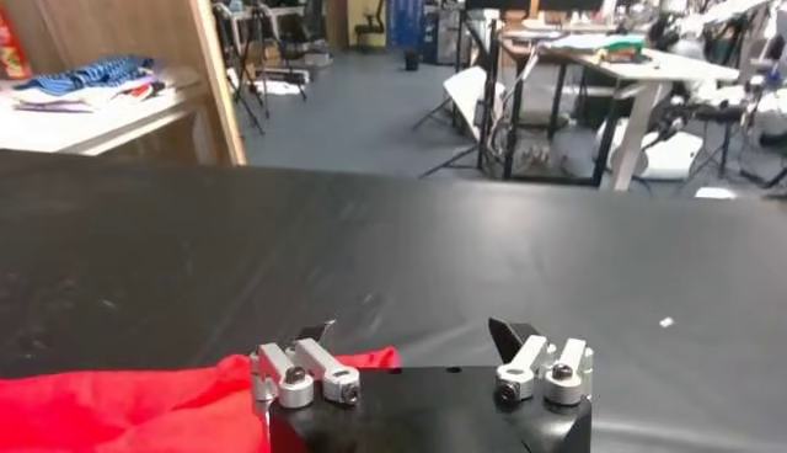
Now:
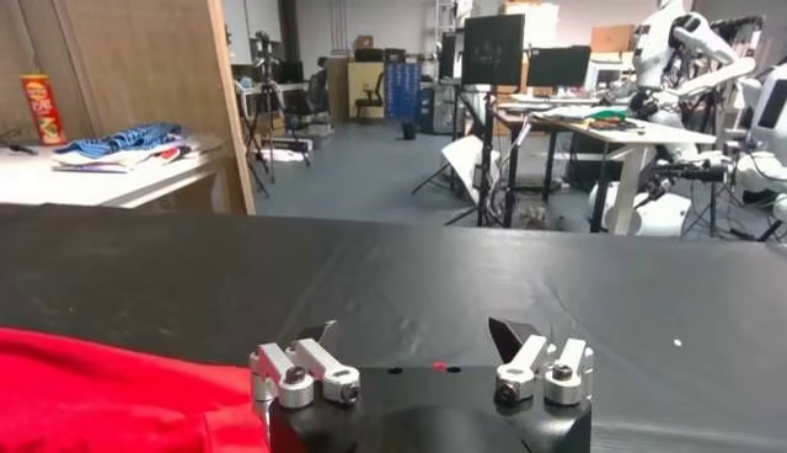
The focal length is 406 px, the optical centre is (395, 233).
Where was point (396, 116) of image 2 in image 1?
[398, 44]
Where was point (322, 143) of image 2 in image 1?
[320, 74]
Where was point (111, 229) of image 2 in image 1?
[68, 180]
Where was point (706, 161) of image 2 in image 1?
[724, 102]
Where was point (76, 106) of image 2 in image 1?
[38, 33]
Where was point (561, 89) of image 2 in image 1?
[575, 13]
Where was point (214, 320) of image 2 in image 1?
[166, 290]
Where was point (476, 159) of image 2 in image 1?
[478, 94]
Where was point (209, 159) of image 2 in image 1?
[186, 96]
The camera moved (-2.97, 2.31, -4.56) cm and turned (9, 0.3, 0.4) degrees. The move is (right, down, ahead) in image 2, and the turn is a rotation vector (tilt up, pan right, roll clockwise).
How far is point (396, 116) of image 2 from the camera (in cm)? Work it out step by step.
Match in image 1: (398, 44)
Lens distortion: small
Without the rotation = (398, 44) rotated by (-9, -0.3, -0.4) degrees = (395, 117)
Disparity in x = 395 − 396 = -1 px, too small to triangulate
Depth by eye ≈ 736.5 cm
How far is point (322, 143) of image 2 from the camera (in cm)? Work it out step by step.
Match in image 1: (320, 74)
Lens distortion: small
Without the rotation = (320, 74) rotated by (-9, -0.3, -0.4) degrees = (321, 144)
Disparity in x = 321 − 322 = -1 px, too small to triangulate
Depth by eye ≈ 558.9 cm
